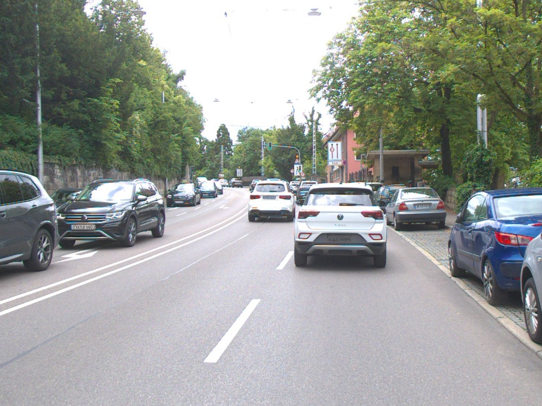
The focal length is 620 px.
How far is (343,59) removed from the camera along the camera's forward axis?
3386cm

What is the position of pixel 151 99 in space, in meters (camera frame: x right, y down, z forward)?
(-8.93, -7.38, 46.65)

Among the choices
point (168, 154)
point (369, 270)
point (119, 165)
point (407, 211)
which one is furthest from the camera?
point (168, 154)

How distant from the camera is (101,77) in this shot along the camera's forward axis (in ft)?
103

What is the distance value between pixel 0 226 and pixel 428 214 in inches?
543

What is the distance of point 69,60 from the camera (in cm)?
2823

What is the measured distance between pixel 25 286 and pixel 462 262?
6.95 metres

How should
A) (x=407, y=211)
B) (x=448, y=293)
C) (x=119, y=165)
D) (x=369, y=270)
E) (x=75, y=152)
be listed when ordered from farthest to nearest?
(x=119, y=165), (x=75, y=152), (x=407, y=211), (x=369, y=270), (x=448, y=293)

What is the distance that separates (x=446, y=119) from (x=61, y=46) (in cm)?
2063

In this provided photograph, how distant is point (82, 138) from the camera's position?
30.7 meters

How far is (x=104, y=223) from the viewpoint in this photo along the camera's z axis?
1519 centimetres

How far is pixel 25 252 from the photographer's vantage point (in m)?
10.8

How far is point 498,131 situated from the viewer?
33.7 metres

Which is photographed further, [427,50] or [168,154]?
[168,154]

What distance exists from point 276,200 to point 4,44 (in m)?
11.5

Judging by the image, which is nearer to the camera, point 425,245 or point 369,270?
point 369,270

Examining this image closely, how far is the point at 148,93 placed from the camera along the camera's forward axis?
156ft

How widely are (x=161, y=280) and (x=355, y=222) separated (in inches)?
134

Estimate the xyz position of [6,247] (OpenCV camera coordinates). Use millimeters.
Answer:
(-4183, 678, 10069)

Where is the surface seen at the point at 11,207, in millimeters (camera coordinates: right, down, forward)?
(-4280, 62, 10455)

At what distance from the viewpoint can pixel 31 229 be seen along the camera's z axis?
1094cm

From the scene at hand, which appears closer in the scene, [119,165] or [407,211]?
[407,211]

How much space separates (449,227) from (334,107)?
42.4 ft
